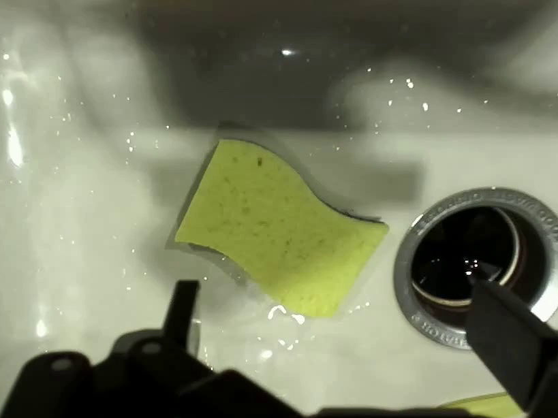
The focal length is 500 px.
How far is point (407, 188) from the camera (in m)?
0.308
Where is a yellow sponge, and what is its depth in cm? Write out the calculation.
Pixel: (257, 216)
Endpoints: (200, 182), (356, 276)
Apparent size = √((356 - 200)² + (276 - 182)²) = 182 px
Actual size ≈ 11.8 cm
Distance from the camera = focal length · actual size / apparent size = 500 · 11.8 / 182 = 32.4 cm
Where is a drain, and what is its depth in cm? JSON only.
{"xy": [490, 235], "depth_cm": 31.1}
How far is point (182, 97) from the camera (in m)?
0.305
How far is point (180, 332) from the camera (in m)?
0.126
